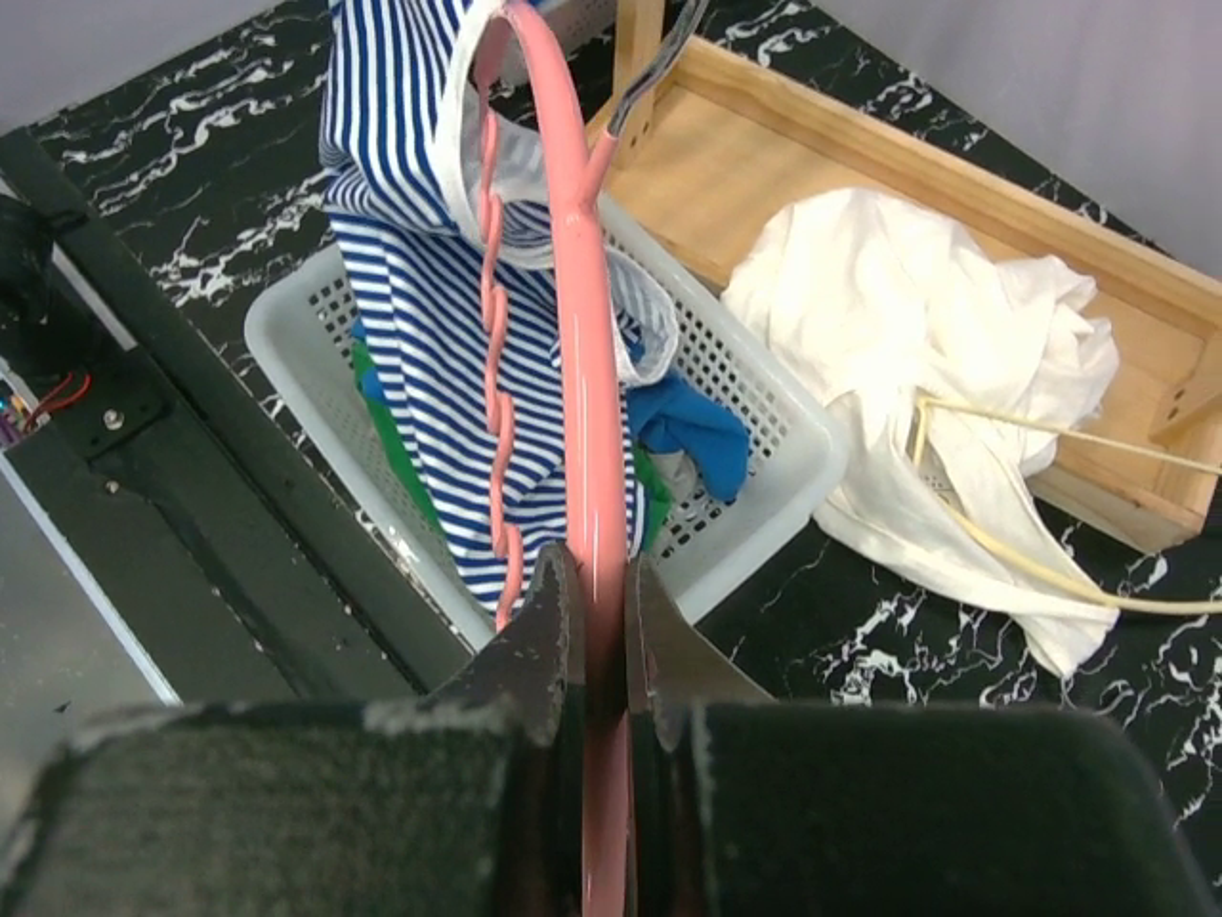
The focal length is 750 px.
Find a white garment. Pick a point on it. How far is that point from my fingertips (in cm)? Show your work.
Where the fingertips would meet: pixel (609, 564), depth ≈ 14.9 cm
White garment: pixel (875, 297), depth ≈ 53.8 cm
Ahead = object depth - fingertip depth = 53.8 - 14.9 = 38.9 cm
Right of the fingertips ≈ 18.7 cm
Down from the fingertips ≈ -14.2 cm
Straight-line distance = √(ahead² + right² + down²) = √(38.9² + 18.7² + (-14.2)²) = 45.4 cm
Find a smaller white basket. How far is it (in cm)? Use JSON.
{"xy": [308, 295], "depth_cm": 50.9}
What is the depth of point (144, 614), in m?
0.512
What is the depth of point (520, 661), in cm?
8.9
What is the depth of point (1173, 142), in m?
0.631
